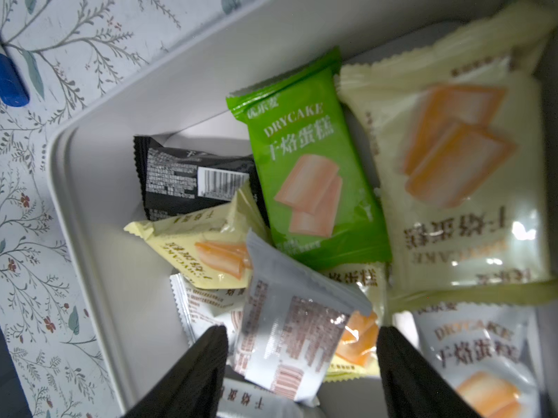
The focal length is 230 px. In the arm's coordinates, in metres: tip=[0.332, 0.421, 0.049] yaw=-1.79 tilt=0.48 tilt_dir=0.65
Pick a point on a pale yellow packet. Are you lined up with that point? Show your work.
Pale yellow packet: pixel (199, 240)
Spot straight below the gripper: (305, 338)
Error right in the image ~ -0.053 m
Error up in the image ~ 0.032 m
Image right, in the arm's axes = (cos(yaw), sin(yaw)) = (cos(-1.79), sin(-1.79)) = (-0.217, -0.976)
Image up, in the arm's axes = (-sin(yaw), cos(yaw)) = (0.976, -0.217)
Move = error right * image right + error up * image up = -0.053 * (-0.217, -0.976) + 0.032 * (0.976, -0.217) = (0.043, 0.045) m
Goal = tip + move = (0.332, 0.421) + (0.043, 0.045) = (0.375, 0.466) m
Length of the move = sqrt(0.043**2 + 0.045**2) = 0.062 m
Lined up (within 0.02 m)? 0.062 >= 0.02, so no
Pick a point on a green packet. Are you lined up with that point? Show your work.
Green packet: pixel (325, 212)
Spot straight below the gripper: (305, 338)
Error right in the image ~ 0.005 m
Error up in the image ~ 0.047 m
Image right, in the arm's axes = (cos(yaw), sin(yaw)) = (cos(-1.79), sin(-1.79)) = (-0.217, -0.976)
Image up, in the arm's axes = (-sin(yaw), cos(yaw)) = (0.976, -0.217)
Move = error right * image right + error up * image up = 0.005 * (-0.217, -0.976) + 0.047 * (0.976, -0.217) = (0.045, -0.015) m
Goal = tip + move = (0.332, 0.421) + (0.045, -0.015) = (0.377, 0.406) m
Length of the move = sqrt(0.045**2 + (-0.015)**2) = 0.047 m
Lined up (within 0.02 m)? 0.047 >= 0.02, so no
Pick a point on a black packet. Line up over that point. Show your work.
Black packet: pixel (176, 193)
Spot straight below the gripper: (305, 338)
Error right in the image ~ -0.079 m
Error up in the image ~ 0.050 m
Image right, in the arm's axes = (cos(yaw), sin(yaw)) = (cos(-1.79), sin(-1.79)) = (-0.217, -0.976)
Image up, in the arm's axes = (-sin(yaw), cos(yaw)) = (0.976, -0.217)
Move = error right * image right + error up * image up = -0.079 * (-0.217, -0.976) + 0.050 * (0.976, -0.217) = (0.066, 0.066) m
Goal = tip + move = (0.332, 0.421) + (0.066, 0.066) = (0.398, 0.487) m
Length of the move = sqrt(0.066**2 + 0.066**2) = 0.093 m
Already lined up (within 0.02 m)? 0.093 >= 0.02, so no
